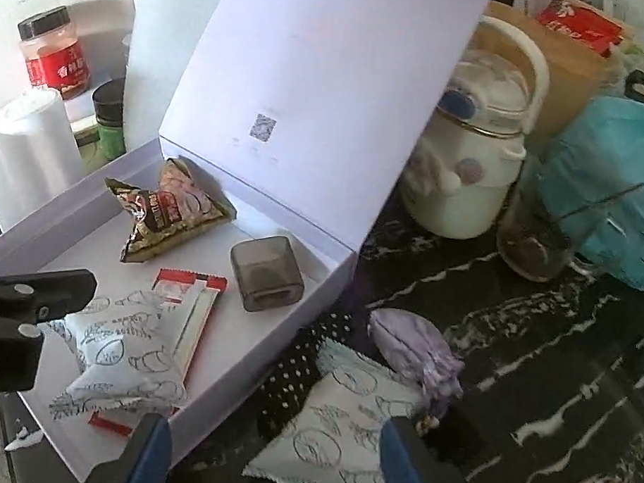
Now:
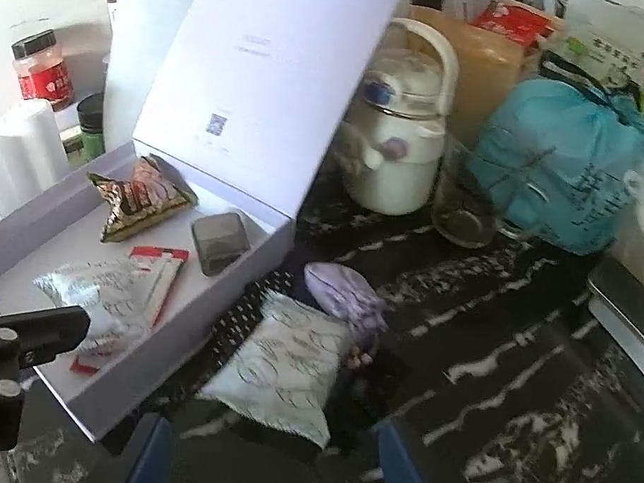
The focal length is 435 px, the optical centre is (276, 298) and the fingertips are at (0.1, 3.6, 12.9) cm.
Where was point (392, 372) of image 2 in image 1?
[464, 443]
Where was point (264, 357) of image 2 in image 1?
[325, 431]
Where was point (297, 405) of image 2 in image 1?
out of view
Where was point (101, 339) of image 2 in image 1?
[126, 398]
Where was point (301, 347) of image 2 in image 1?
[368, 418]
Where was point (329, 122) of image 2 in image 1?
[406, 140]
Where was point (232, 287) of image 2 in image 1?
[283, 334]
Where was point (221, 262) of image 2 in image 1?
[268, 299]
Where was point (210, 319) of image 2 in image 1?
[255, 370]
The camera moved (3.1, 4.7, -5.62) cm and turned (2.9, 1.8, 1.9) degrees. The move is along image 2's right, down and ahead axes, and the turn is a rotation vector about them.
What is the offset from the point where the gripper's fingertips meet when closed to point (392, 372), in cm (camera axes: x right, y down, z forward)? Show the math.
In image 1: (464, 443)
Lens distortion: too large to triangulate
Depth by eye ≈ 32.9 cm
Right of the camera ≈ 9.1 cm
Down from the camera ≈ 5.8 cm
From the fingertips = (right, down, depth) − fingertips = (9.1, 5.8, 32.9) − (0.1, 3.6, 12.9) = (9.0, 2.2, 20.0) cm
Between the fingers? no
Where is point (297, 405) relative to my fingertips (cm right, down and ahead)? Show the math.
In image 1: out of view, so can't triangulate
Depth by eye ≈ 27.8 cm
Right of the camera ≈ 1.4 cm
Down from the camera ≈ 7.0 cm
From the fingertips = (right, down, depth) − fingertips = (1.4, 7.0, 27.8) − (0.1, 3.6, 12.9) = (1.3, 3.4, 14.9) cm
Between the fingers? no
